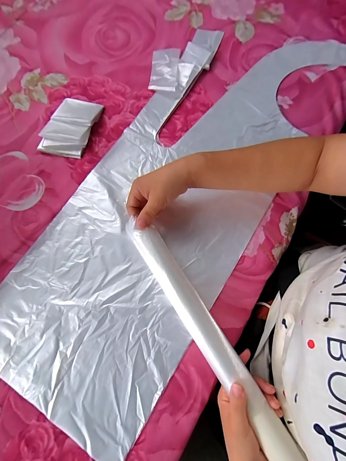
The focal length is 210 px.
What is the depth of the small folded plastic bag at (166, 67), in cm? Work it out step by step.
Opposite edges: (167, 48), (163, 90)
True span ~ 9.0 cm
Span in the image = sqrt((167 - 163)**2 + (90 - 48)**2) = 42 px
Depth = focal length * true span / span in the image = 210 * 9.0 / 42 = 45.0 cm
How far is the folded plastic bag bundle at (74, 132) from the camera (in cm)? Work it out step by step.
Opposite edges: (80, 100), (55, 155)
True span ~ 11.8 cm
Span in the image = sqrt((80 - 55)**2 + (155 - 100)**2) = 60 px
Depth = focal length * true span / span in the image = 210 * 11.8 / 60 = 41.3 cm
